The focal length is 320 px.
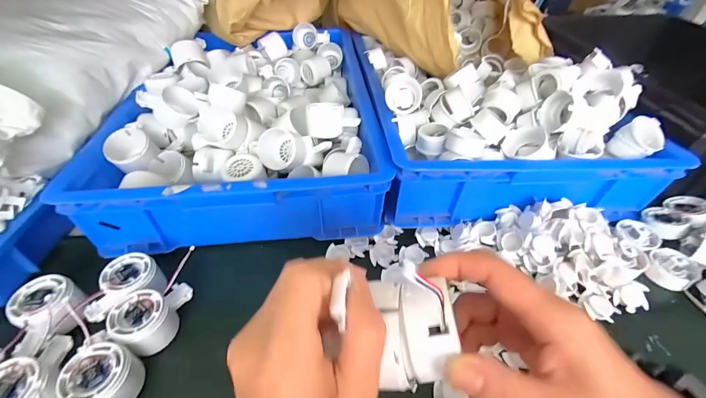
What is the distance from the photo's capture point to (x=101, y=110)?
19.64 inches

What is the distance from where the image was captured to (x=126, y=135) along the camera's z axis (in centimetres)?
47.3

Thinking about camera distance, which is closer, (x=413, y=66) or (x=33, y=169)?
(x=33, y=169)

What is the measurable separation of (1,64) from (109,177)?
18.9cm

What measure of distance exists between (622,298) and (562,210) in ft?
0.421

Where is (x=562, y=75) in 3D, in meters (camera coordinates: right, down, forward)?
(0.281, -0.165, 0.427)

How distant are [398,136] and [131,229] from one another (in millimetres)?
389

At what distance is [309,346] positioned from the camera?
13.7cm

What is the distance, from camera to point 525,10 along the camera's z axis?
21.19 inches

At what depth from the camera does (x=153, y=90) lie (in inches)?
22.30

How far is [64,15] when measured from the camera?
1.644 feet

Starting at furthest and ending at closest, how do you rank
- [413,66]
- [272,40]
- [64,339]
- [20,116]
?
[272,40] → [413,66] → [20,116] → [64,339]

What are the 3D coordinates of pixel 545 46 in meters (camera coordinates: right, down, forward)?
(0.339, -0.268, 0.562)

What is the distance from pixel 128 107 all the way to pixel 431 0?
535 mm

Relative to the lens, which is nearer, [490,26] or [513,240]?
[513,240]

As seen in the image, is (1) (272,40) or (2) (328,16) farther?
(2) (328,16)

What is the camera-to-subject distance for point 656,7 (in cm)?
109.3

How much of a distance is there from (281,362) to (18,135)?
478mm

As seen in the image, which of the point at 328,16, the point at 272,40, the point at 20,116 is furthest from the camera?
the point at 328,16

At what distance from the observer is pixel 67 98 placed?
0.461m

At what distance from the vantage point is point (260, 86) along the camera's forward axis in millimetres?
629

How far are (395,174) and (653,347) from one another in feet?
1.193

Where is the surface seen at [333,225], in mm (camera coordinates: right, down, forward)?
(-28, 38, 462)
